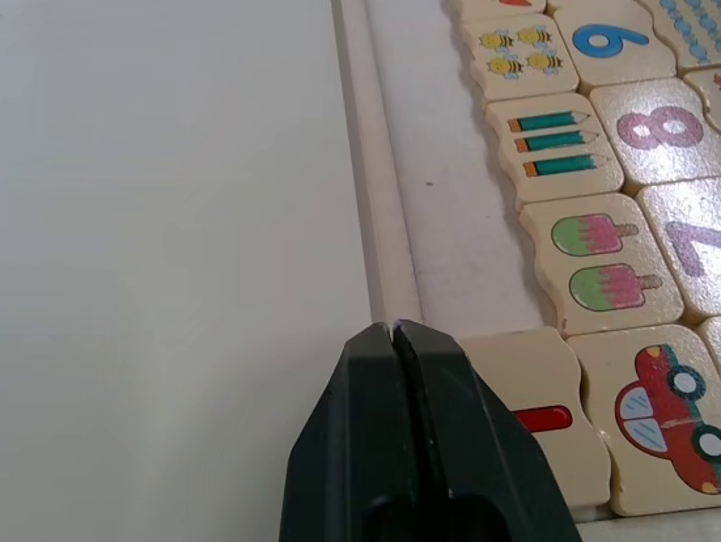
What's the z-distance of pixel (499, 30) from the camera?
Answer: I'd estimate 0.16 metres.
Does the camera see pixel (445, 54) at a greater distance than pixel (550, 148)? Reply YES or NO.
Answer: YES
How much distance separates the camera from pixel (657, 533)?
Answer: Roughly 0.10 metres from the viewpoint.
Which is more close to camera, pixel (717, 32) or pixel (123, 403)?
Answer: It's pixel (123, 403).
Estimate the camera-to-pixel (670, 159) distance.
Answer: It's about 0.13 metres away.
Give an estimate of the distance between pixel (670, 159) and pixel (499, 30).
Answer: 0.07 metres
